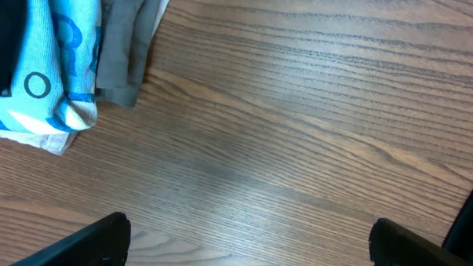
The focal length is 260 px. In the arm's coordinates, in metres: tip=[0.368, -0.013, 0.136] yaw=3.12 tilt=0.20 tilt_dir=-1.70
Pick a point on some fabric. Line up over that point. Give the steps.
Fabric: pixel (49, 105)
Going straight down, the gripper lands at: (247, 134)
Error right in the picture ~ -0.113 m
Error up in the picture ~ 0.037 m
Picture right, in the arm's axes = (cos(yaw), sin(yaw)) = (cos(3.12), sin(3.12)) = (-1.000, 0.022)
Picture up, in the arm's axes = (-sin(yaw), cos(yaw)) = (-0.022, -1.000)
Move = error right * picture right + error up * picture up = -0.113 * (-1.000, 0.022) + 0.037 * (-0.022, -1.000) = (0.112, -0.039) m
New position = tip + move = (0.368, -0.013) + (0.112, -0.039) = (0.480, -0.052) m
Length of the move = sqrt(0.112**2 + (-0.039)**2) = 0.119 m
Lined up before moving (within 0.02 m)? 0.119 >= 0.02, so no
